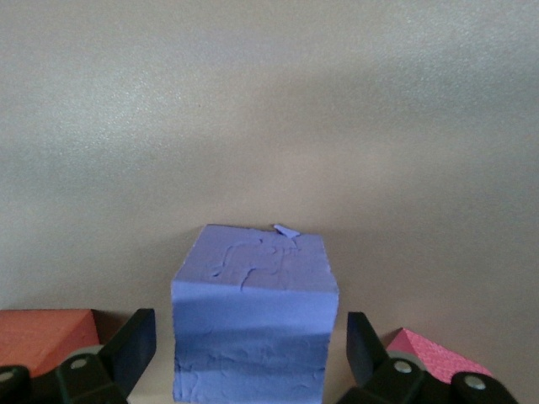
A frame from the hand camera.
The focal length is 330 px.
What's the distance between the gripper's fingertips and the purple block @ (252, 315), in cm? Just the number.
5.0
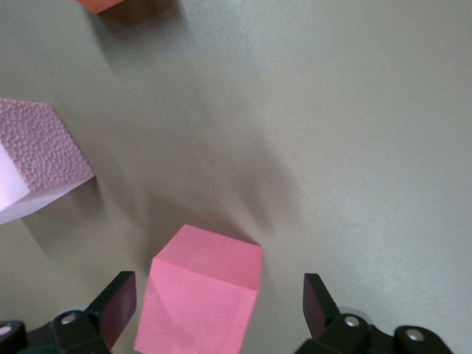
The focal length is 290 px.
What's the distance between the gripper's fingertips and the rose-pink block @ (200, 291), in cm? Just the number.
2.2
